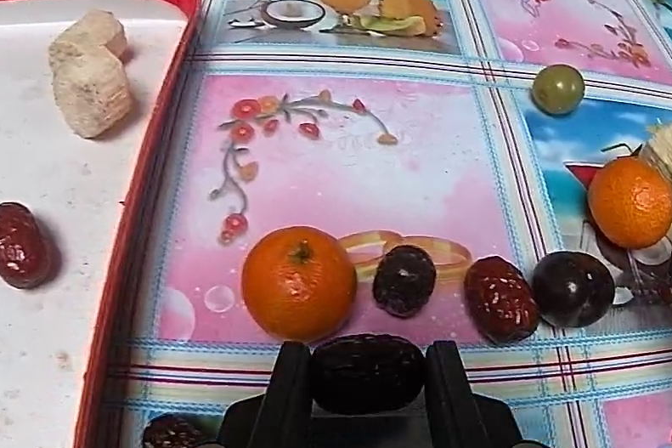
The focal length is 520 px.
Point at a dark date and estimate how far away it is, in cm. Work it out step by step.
Position in the image: (367, 386)
Opposite edges: (365, 334), (368, 416)
Size in pixels = sqrt((368 - 365)^2 + (416 - 334)^2) = 82 px
Actual size ≈ 2.0 cm
Distance from the camera = focal length * actual size / size in pixels = 520 * 2.0 / 82 = 12.7 cm
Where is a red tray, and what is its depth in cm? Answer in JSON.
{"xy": [137, 173], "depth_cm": 15.3}
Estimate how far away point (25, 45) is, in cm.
21.3
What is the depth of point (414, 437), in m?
0.146
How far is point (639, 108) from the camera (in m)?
0.250
